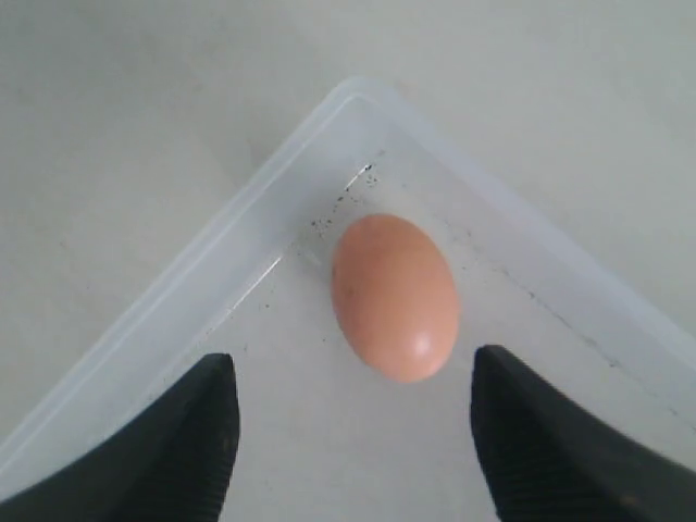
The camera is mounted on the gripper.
Question: Tell me whether the spot at (70, 85) is closer to the camera than the spot at (467, 335).
Answer: No.

Question: From where this photo was taken, how far away is the spot at (268, 365)? [centimeters]
Answer: 21.3 cm.

Question: From where this photo was taken, how far away is the spot at (83, 44)? [centimeters]
Answer: 24.6 cm.

Question: hey which is further back, the spot at (436, 211) or the spot at (564, 432)
Answer: The spot at (436, 211).

Question: Looking at this photo, what's the depth of the spot at (176, 220)? [centimeters]
Answer: 22.7 cm.

